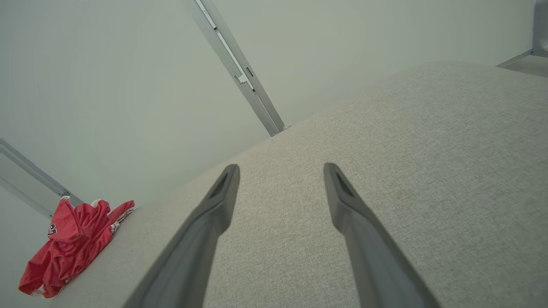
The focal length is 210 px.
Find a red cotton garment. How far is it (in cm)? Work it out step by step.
Position in the image: (84, 225)
Edges: (50, 226), (94, 258)
Span in pixels = √((94 − 50)² + (258 − 226)²) = 54 px
True span ≈ 12.8 cm
Depth = focal length × true span ÷ span in pixels = 210 × 12.8 ÷ 54 = 49.8 cm
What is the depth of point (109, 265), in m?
0.425
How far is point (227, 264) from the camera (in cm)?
27.0
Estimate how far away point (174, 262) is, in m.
0.060
